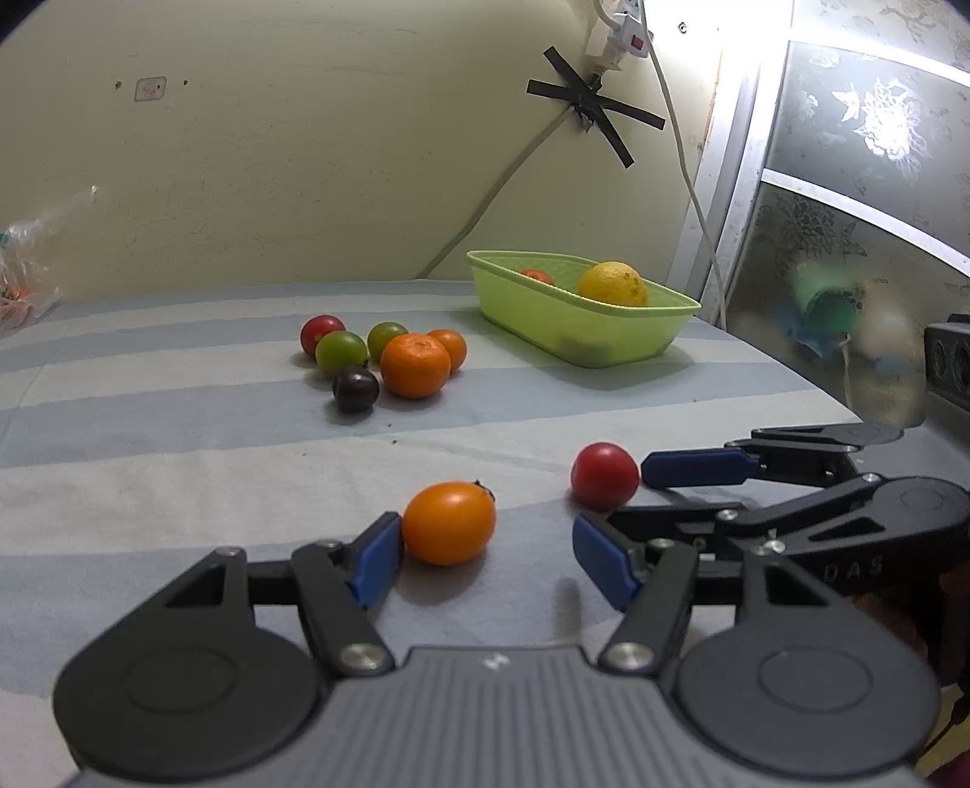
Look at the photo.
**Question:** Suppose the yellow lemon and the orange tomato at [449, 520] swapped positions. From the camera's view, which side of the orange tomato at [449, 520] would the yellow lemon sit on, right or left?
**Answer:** Left

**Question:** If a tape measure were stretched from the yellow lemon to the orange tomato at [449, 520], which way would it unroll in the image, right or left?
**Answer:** Left

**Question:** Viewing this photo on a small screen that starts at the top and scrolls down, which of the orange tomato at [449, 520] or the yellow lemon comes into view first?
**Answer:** The yellow lemon

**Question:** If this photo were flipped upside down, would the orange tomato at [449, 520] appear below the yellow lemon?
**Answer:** No

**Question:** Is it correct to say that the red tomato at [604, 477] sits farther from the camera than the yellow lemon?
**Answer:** No

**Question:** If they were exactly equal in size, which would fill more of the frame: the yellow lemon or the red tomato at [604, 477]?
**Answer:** The red tomato

